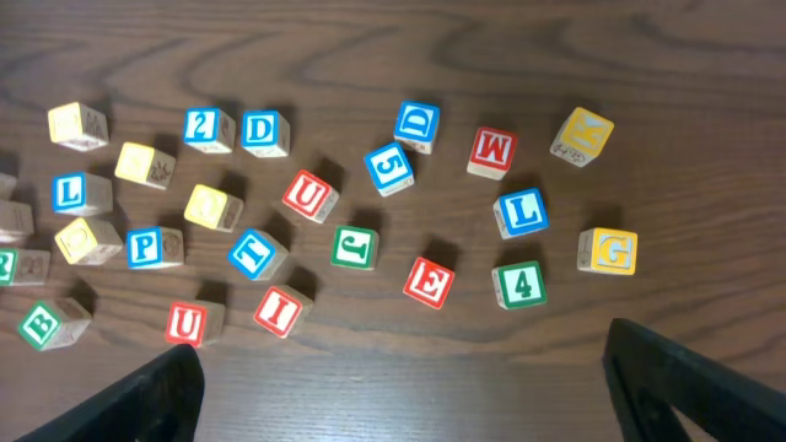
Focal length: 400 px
A gripper heading camera-right to come level with the light-wood cube at (77, 122) halts here. Which error is this, overshot or stopped short?
=> overshot
Suppose a half-photo thumbnail must include the yellow-faced cube at (145, 165). Which half, left or right, should it show?
=> left
